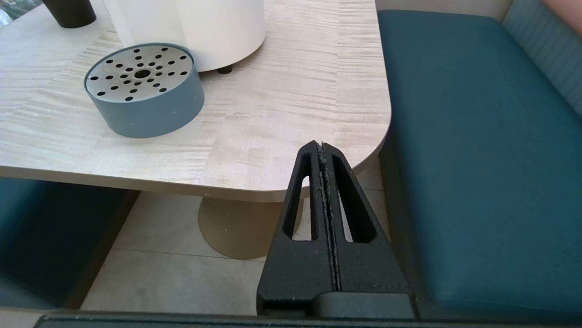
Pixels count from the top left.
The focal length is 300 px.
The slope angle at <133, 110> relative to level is 86°.
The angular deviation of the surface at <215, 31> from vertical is 2°.
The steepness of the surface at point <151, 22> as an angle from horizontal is 86°.
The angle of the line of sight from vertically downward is 40°.
